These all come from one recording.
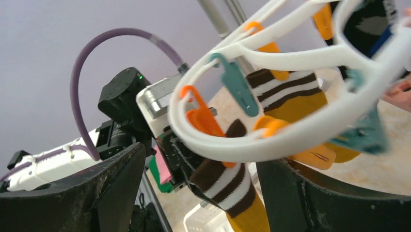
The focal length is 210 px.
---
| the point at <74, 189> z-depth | 0.069 m |
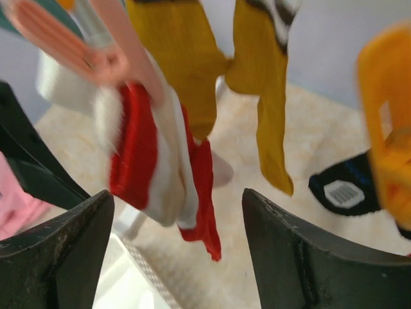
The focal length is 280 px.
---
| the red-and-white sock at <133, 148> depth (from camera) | 0.091 m |
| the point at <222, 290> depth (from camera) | 0.430 m |
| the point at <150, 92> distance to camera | 0.104 m |
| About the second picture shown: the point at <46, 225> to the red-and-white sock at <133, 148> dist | 0.040 m |
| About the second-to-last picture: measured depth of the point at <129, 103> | 0.263 m |
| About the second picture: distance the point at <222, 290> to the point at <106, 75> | 0.416 m |
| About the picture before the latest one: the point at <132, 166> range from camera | 0.120 m |
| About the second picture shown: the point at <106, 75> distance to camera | 0.093 m |
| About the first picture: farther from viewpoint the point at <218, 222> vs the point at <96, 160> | The point at <218, 222> |
